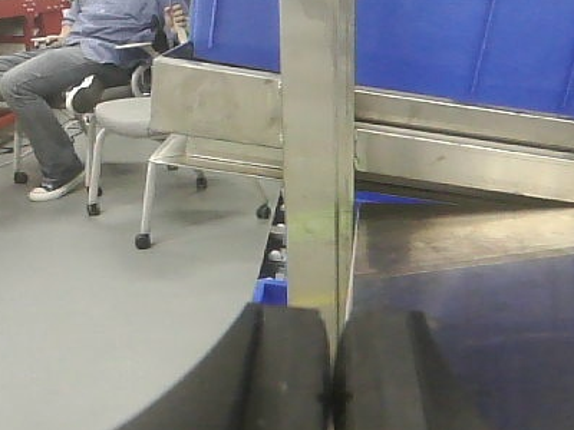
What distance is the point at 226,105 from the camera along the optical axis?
0.666 metres

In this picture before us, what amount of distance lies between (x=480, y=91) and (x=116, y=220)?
1.997 meters

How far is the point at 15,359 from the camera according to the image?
1.733 m

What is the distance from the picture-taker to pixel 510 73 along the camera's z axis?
2.438 ft

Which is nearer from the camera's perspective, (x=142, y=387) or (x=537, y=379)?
(x=537, y=379)

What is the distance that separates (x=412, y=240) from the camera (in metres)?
0.569

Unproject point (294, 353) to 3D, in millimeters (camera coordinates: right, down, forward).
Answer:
(1, 20, 101)

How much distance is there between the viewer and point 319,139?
572 mm

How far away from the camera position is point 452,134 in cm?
65.0

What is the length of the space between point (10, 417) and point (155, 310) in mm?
526

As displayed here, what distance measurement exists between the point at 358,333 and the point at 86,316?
1.925 metres

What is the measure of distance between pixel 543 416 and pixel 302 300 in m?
0.301

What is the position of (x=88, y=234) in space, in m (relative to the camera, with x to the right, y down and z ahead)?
(-0.675, 0.065, 2.454)

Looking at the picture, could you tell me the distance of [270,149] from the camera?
66.6cm

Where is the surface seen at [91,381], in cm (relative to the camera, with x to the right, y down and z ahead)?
(-45.1, 38.6, 168.1)

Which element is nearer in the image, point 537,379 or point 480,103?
point 537,379

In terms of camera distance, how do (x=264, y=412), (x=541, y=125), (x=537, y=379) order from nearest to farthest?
(x=264, y=412), (x=537, y=379), (x=541, y=125)

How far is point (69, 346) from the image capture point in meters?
1.806

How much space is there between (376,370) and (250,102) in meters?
0.580

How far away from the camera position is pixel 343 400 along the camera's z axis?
0.092m

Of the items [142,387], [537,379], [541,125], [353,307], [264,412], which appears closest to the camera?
[264,412]

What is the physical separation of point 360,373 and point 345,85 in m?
0.479

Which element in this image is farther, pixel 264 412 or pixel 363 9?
pixel 363 9
